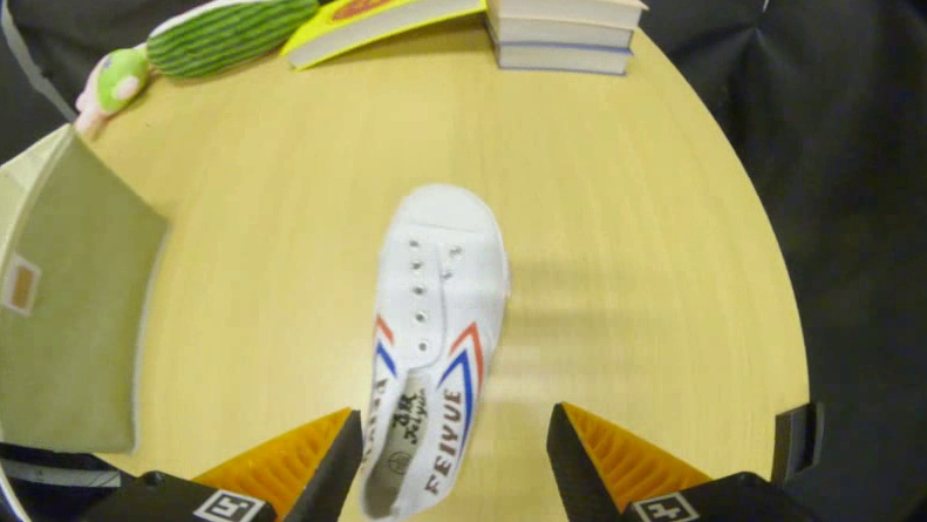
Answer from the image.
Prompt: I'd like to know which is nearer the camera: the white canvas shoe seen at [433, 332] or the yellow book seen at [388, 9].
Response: The white canvas shoe.

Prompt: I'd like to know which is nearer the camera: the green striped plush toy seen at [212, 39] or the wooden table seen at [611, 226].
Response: The wooden table.

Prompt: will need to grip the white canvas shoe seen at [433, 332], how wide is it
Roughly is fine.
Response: 7 centimeters.

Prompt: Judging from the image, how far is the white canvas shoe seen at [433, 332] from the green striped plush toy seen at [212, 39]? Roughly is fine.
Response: 54 centimeters.

